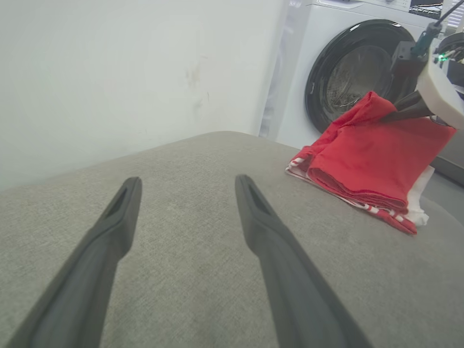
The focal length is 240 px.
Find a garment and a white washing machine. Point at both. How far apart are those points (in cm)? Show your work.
Garment: at (366, 154), depth ≈ 33.7 cm
White washing machine: at (350, 71), depth ≈ 94.8 cm
Offset in the image plane ≈ 51.8 cm
Depth offset = 94.8 - 33.7 = 61.1 cm
Total distance = √(offset in the image plane² + depth offset²) = √(51.8² + 61.1²) = 80.1 cm
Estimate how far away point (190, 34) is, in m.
0.641
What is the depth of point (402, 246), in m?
0.268
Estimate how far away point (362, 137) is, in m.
0.343
